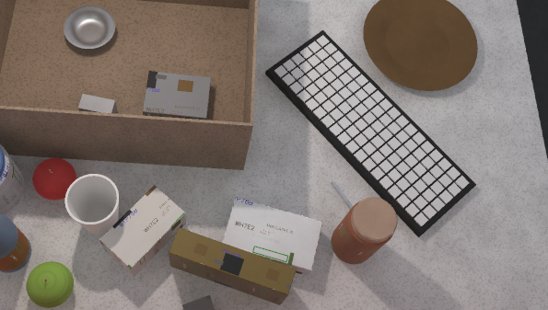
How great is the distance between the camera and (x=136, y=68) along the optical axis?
1.06m

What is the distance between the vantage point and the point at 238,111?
1054 mm

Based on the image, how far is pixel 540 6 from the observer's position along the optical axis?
2.22 meters

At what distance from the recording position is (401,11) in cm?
115.7

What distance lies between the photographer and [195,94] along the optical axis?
1026 millimetres

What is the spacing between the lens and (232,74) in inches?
42.43

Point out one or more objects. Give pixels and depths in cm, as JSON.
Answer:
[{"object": "box", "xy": [144, 230], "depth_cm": 91.1}, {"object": "cup", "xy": [93, 202], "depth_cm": 96.1}]

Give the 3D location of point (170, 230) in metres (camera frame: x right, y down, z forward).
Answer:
(-0.146, 0.107, 0.927)

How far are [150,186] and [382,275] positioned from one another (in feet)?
1.22

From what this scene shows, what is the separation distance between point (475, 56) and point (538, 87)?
109.5 centimetres

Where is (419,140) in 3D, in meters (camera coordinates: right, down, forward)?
(0.232, -0.024, 1.058)

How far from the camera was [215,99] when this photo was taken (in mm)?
1057

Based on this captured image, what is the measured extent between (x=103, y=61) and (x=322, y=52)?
362 mm

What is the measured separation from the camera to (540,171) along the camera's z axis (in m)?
1.08
